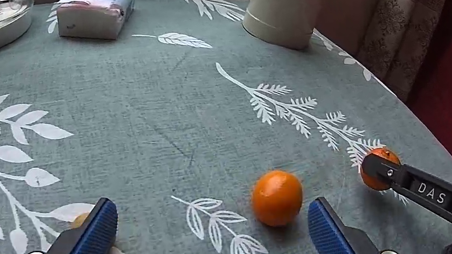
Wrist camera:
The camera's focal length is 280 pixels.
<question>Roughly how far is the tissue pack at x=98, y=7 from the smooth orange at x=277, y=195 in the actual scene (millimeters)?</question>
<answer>approx 318 mm</answer>
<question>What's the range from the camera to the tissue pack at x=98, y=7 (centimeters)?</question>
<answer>32.7 cm.</answer>
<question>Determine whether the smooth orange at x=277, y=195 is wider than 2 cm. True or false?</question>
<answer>True</answer>
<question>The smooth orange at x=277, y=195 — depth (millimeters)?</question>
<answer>I'd say 183 mm.</answer>
